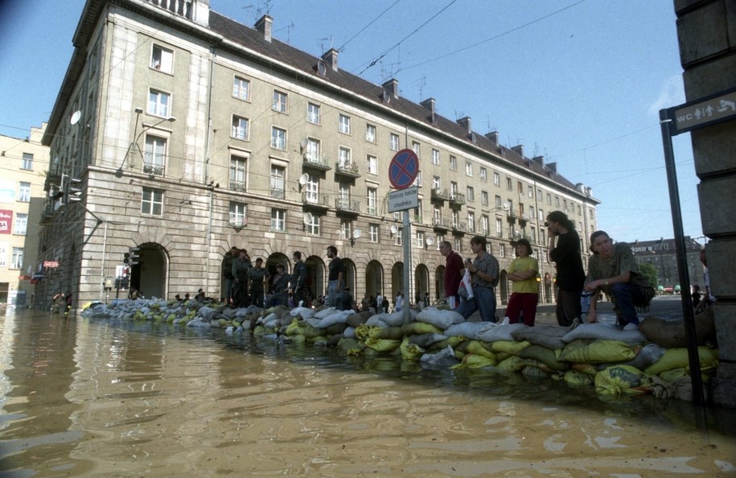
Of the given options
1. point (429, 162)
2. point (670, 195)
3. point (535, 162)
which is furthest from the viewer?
point (535, 162)

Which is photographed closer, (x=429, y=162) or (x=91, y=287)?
(x=91, y=287)

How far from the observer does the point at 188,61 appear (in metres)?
23.7

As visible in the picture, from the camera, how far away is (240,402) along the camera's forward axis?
3.24m

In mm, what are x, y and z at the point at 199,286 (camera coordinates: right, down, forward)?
(-8922, 2528, 22812)

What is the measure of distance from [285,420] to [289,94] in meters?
27.9

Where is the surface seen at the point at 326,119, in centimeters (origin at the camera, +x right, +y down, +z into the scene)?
(-291, -830, 3002)

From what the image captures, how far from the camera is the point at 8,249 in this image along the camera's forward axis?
4550 centimetres

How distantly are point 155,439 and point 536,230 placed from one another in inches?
2117

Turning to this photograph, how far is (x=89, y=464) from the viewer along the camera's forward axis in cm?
205

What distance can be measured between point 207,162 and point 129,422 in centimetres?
2298

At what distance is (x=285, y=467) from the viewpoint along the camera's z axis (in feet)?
6.66

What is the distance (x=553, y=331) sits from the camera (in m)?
4.54

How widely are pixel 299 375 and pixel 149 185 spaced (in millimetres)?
20616

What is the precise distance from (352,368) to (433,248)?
32067 millimetres

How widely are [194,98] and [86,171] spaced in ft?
21.9

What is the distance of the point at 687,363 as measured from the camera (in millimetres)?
3553

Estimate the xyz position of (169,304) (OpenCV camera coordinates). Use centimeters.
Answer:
(-666, 220, 1447)

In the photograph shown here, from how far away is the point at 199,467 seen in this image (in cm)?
204

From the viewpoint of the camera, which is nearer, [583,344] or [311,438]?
[311,438]

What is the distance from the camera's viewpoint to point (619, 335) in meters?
4.04

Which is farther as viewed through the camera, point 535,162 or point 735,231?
point 535,162

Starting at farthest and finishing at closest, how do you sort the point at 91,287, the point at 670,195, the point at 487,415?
1. the point at 91,287
2. the point at 670,195
3. the point at 487,415
